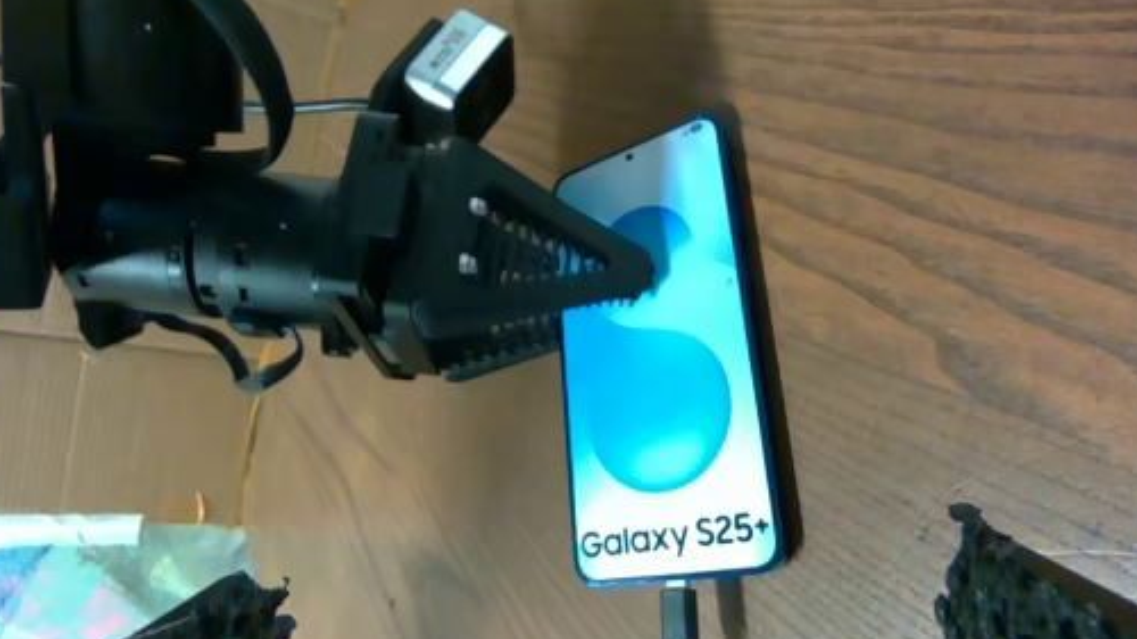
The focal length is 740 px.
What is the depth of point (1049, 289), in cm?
16.9
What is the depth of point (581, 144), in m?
0.346
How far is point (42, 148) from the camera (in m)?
0.229
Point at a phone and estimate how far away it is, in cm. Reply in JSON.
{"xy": [669, 453], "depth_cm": 24.2}
